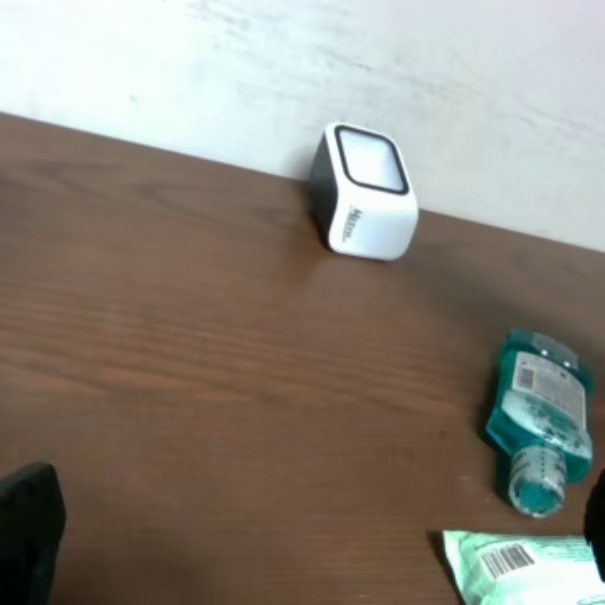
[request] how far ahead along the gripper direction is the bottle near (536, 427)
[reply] 210 mm from the fingertips.
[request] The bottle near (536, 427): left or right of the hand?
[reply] I'd say right.
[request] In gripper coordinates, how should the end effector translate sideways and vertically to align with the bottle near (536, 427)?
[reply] Move 139 mm right and 154 mm down.
